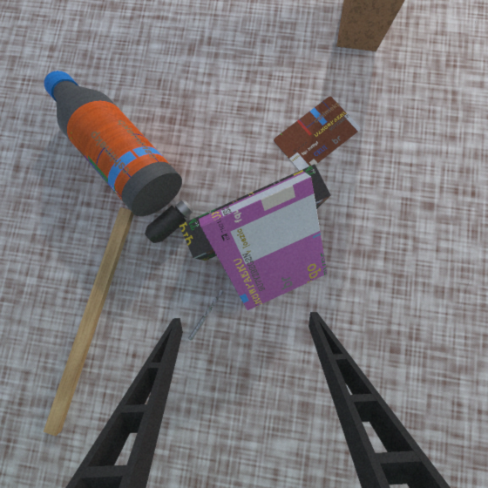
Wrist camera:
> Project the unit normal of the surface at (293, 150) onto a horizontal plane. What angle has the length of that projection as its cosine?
90°
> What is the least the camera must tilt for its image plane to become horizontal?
7°
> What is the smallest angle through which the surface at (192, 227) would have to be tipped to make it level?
0°
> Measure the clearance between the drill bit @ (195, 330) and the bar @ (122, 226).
100mm
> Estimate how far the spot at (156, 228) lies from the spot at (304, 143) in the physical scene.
189mm
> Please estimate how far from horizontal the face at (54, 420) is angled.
0°
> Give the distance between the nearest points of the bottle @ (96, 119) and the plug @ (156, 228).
9mm
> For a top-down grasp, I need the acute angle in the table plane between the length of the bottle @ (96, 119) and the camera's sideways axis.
48°
